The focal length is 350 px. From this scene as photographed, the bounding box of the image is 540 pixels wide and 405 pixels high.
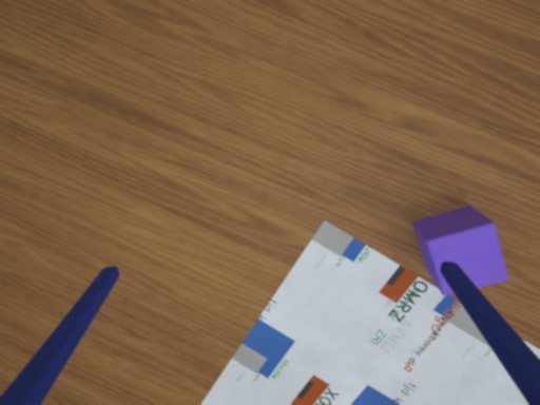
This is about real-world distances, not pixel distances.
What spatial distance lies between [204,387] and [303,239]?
149 millimetres

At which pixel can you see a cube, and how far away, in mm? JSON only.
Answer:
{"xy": [461, 246], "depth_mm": 184}

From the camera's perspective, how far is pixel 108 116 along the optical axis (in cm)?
23.3

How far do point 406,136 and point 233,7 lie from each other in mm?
125

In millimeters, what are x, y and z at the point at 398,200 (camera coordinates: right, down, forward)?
(79, -1, 217)

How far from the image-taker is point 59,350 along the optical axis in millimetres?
84

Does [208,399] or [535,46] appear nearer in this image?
[535,46]

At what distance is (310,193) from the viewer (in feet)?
0.737

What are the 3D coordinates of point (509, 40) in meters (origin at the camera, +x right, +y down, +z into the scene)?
(0.127, -0.086, 0.186)

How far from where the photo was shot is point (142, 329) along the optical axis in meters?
0.273

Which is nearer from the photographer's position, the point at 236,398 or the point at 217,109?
the point at 217,109

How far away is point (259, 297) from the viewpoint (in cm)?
25.0

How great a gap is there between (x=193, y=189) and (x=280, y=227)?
0.208ft

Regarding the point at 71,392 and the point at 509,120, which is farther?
the point at 71,392

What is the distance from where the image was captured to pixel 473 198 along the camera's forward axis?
0.688 feet

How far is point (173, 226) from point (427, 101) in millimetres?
180

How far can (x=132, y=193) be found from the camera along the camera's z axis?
0.802 feet

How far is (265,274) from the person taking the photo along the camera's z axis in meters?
0.244
